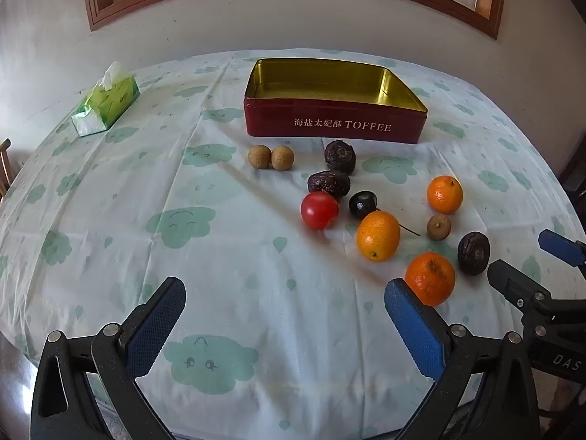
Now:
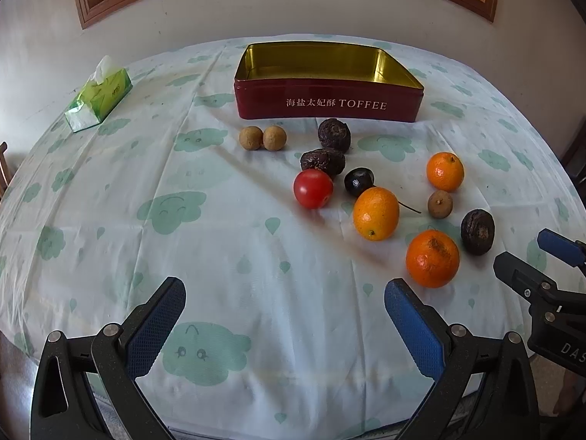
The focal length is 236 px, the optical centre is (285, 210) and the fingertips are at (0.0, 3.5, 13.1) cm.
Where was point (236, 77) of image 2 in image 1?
[246, 95]
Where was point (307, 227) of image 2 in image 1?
[313, 247]
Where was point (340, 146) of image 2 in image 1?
[346, 168]
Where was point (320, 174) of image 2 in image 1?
[326, 196]
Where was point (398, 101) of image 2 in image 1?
[402, 123]
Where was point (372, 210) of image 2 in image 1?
[375, 234]
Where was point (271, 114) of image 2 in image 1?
[279, 132]
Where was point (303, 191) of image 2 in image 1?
[310, 213]
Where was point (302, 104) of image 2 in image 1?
[309, 124]
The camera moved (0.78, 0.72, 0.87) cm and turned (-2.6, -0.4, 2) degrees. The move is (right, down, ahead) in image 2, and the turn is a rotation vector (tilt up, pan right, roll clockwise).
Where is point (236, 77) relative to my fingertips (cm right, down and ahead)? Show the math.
Same point in image 1: (246, 95)
Lens distortion: too large to triangulate
Estimated depth ≈ 24.2 cm
Right of the camera ≈ -5.7 cm
Down from the camera ≈ -15.6 cm
Offset = (right, down, depth) − fingertips = (-5.7, -15.6, 24.2) − (0.0, 3.5, 13.1) = (-5.7, -19.1, 11.1) cm
Between the fingers? no
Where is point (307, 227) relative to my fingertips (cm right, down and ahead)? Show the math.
Same point in image 1: (313, 247)
Lens distortion: small
Corrected for the turn = (313, 247) rotated by (2.6, 0.4, -2) degrees = (316, 235)
Disparity in x = 316 − 307 = 9 px, too small to triangulate
Estimated depth ≈ 18.0 cm
Right of the camera = (x − centre x) × depth ÷ focal length = (307 − 285) × 18.0 ÷ 236 = 1.7 cm
Down from the camera = (y − centre y) × depth ÷ focal length = (227 − 210) × 18.0 ÷ 236 = 1.3 cm
Offset = (right, down, depth) − fingertips = (1.7, 1.3, 18.0) − (0.0, 3.5, 13.1) = (1.7, -2.2, 4.9) cm
Between the fingers? no
